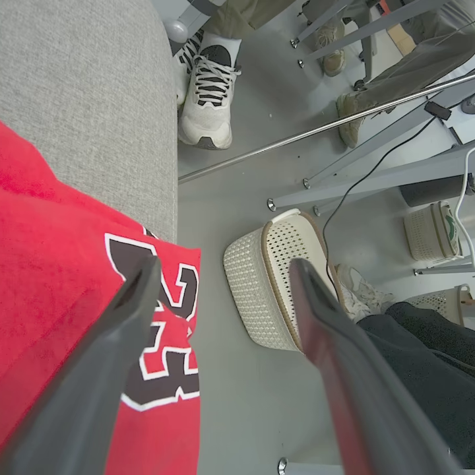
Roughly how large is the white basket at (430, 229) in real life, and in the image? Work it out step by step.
Real span ≈ 27.4 cm
Opposite edges: (425, 207), (438, 260)
Apparent span = √((438 - 425)² + (260 - 207)²) = 55 px
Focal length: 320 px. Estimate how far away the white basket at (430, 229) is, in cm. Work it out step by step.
Distance from the camera = focal length · real span / apparent span = 320 · 27.4 / 55 = 159.4 cm
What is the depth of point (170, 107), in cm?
26.6
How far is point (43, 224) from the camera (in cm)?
12.9
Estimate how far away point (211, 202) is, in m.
0.790
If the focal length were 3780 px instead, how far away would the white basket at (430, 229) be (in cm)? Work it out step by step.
Distance from the camera = focal length · real span / apparent span = 3780 · 27.4 / 55 = 1883.1 cm
